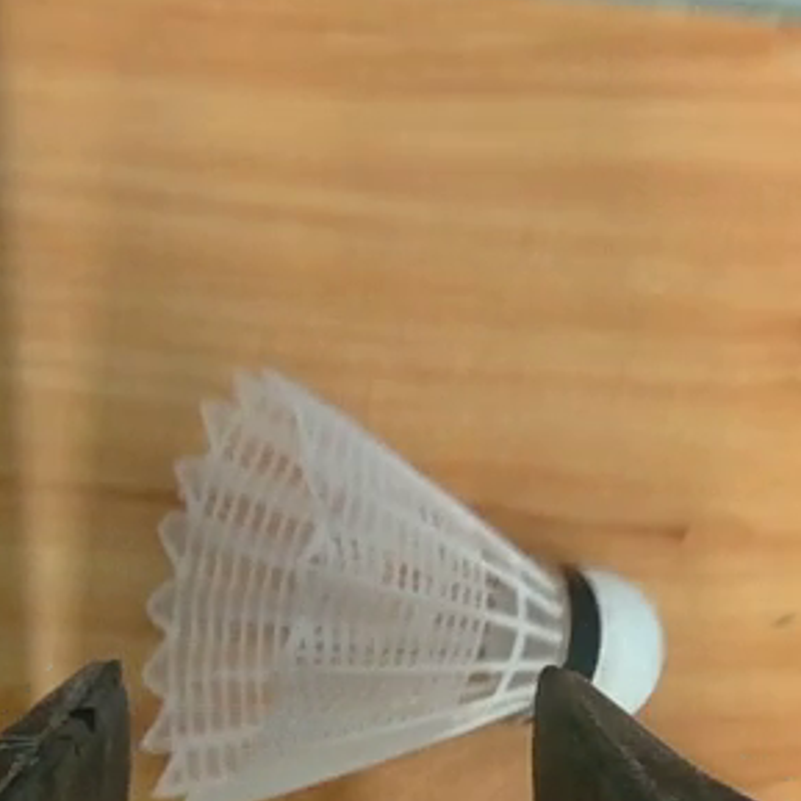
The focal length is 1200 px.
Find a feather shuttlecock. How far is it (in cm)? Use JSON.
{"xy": [364, 622], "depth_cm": 18.2}
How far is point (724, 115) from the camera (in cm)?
21.5
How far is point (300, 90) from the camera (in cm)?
20.6
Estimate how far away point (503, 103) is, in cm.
21.0
